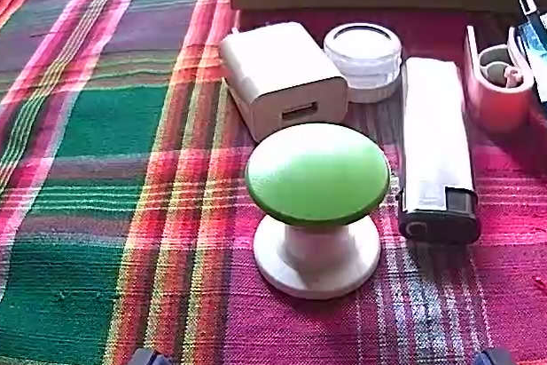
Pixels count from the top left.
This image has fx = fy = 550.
- Width of the green-topped round button please.
(1) 0.032 m
(2) 0.018 m
- (1) 0.032 m
- I want to know how far the green-topped round button is from the camera.
(1) 0.124 m
(2) 0.233 m
- (1) 0.124 m
